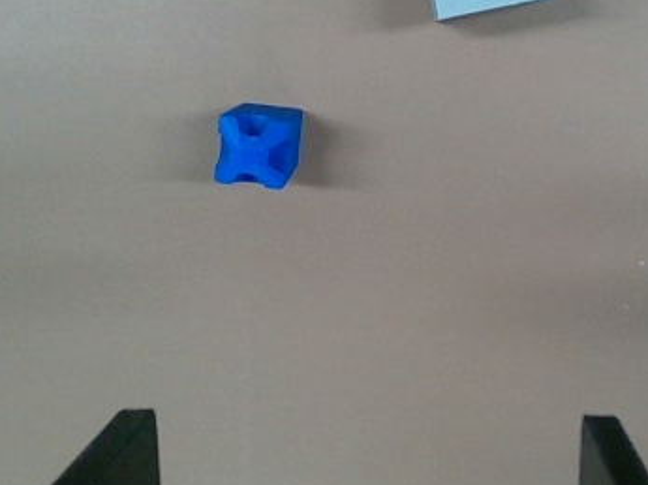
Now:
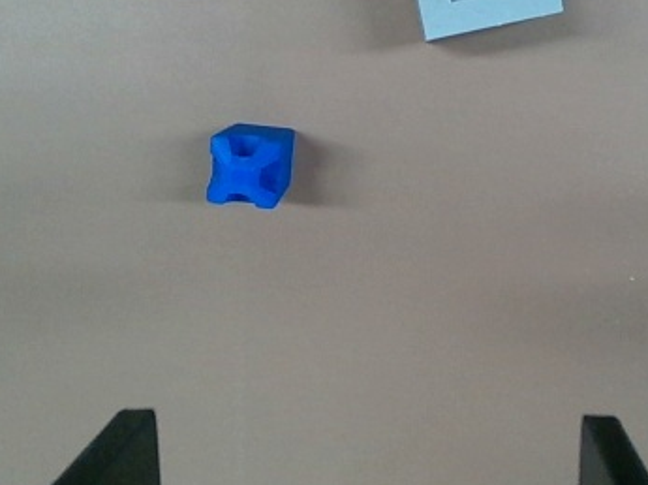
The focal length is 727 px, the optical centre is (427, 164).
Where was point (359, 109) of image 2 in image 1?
[369, 90]
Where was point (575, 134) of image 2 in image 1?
[587, 117]
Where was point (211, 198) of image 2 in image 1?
[219, 178]
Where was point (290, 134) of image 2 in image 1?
[298, 114]
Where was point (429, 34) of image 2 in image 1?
[440, 14]
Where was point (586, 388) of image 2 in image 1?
[592, 377]
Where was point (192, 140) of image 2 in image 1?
[200, 119]
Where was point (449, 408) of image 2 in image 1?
[457, 392]
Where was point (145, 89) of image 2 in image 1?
[152, 67]
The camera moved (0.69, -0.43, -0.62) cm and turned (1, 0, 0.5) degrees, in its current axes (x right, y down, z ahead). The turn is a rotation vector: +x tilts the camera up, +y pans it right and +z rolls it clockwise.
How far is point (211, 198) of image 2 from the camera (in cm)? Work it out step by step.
Same point in image 1: (219, 178)
Lens distortion: small
Without the rotation = (219, 178) rotated by (-1, 0, -0.5) degrees = (219, 193)
Parallax in x = 219 − 211 = 8 px, too small to triangulate
Depth by eye ≈ 47.2 cm
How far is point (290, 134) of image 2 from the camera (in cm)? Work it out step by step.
Same point in image 1: (298, 114)
Lens distortion: small
Without the rotation = (298, 114) rotated by (-1, 0, -0.5) degrees = (298, 128)
Parallax in x = 298 − 290 = 8 px, too small to triangulate
Depth by eye ≈ 52.9 cm
